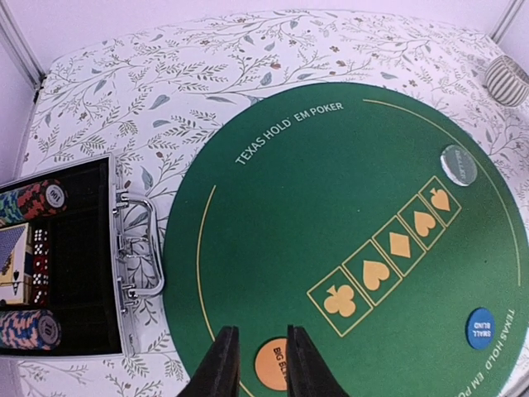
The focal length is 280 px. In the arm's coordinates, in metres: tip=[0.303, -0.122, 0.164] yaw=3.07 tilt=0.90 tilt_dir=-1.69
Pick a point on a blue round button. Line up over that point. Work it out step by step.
Blue round button: pixel (480, 327)
Going straight down, the gripper lands at: (252, 329)
Error right in the image ≈ 0.258 m
Error up in the image ≈ -0.029 m
Image right, in the arm's axes = (cos(yaw), sin(yaw)) = (cos(3.07), sin(3.07)) = (-0.997, 0.072)
Image up, in the arm's axes = (-sin(yaw), cos(yaw)) = (-0.072, -0.997)
Move = error right * image right + error up * image up = 0.258 * (-0.997, 0.072) + (-0.029) * (-0.072, -0.997) = (-0.255, 0.047) m
Target = tip + move = (0.303, -0.122) + (-0.255, 0.047) = (0.048, -0.075) m
Distance to move = sqrt((-0.255)^2 + 0.047^2) = 0.259 m
Lined up before moving (within 0.02 m)? 0.259 >= 0.02, so no
